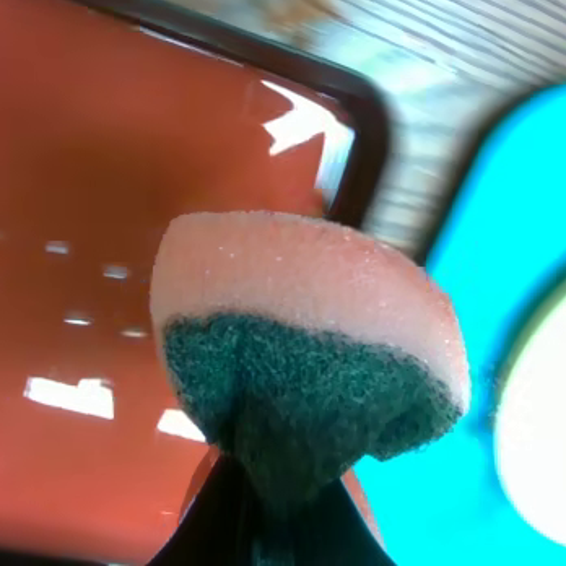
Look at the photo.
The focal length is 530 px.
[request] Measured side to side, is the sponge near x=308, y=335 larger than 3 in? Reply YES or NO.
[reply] NO
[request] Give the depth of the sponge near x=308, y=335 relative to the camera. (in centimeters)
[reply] The z-distance from the camera to the sponge near x=308, y=335 is 7.0 cm.
